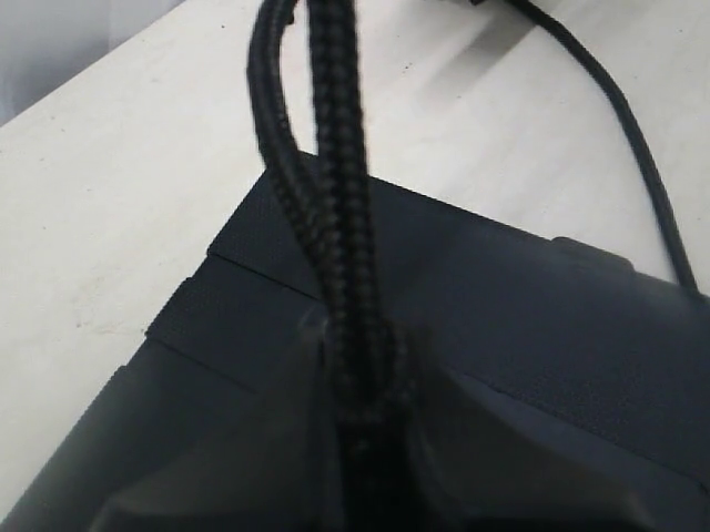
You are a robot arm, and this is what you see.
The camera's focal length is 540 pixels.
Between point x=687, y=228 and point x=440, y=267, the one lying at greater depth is point x=687, y=228.
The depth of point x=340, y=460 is 7 centimetres.
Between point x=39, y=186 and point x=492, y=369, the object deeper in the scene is point x=39, y=186.
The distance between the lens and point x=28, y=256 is 30 centimetres.
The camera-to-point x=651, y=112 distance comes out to 31 centimetres.
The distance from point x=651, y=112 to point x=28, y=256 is 35 centimetres.
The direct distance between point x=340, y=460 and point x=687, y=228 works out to 26 centimetres.
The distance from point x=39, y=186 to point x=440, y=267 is 25 centimetres.
